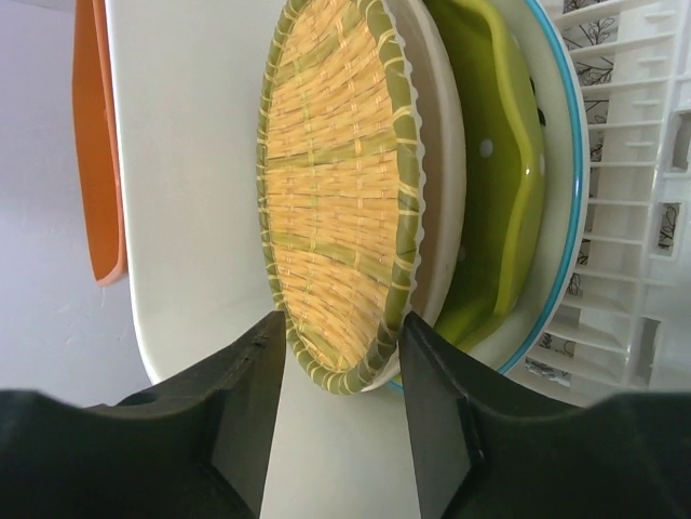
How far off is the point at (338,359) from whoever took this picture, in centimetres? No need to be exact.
19 cm.

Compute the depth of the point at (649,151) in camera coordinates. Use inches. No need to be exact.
6 in.

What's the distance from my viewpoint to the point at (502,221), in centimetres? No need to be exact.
14 cm.

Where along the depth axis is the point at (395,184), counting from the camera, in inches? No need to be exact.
6 in.

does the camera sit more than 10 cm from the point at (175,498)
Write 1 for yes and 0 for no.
0

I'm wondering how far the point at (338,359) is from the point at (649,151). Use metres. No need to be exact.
0.15 m.

